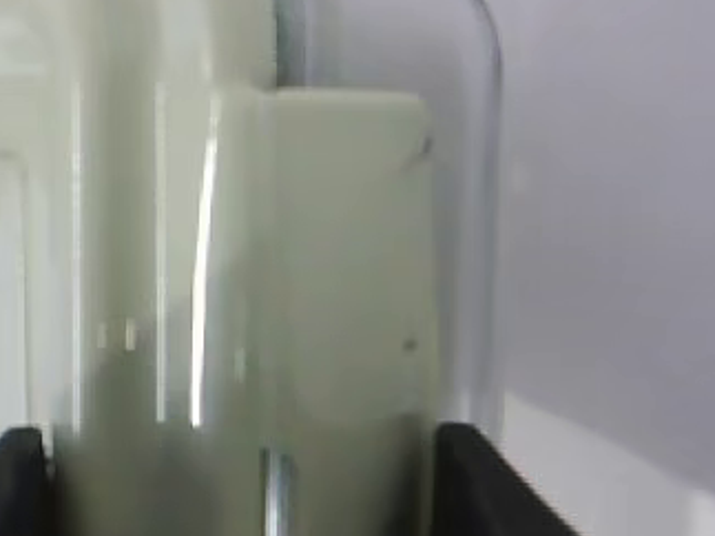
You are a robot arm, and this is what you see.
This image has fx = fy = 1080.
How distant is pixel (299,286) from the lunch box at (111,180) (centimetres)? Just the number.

1.9

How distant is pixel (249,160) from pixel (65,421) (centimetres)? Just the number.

3.3

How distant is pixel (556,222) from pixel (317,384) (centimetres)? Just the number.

4.8

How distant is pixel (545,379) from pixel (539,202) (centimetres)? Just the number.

2.1

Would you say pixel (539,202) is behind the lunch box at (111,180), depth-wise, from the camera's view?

yes

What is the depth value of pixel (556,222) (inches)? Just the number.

5.1

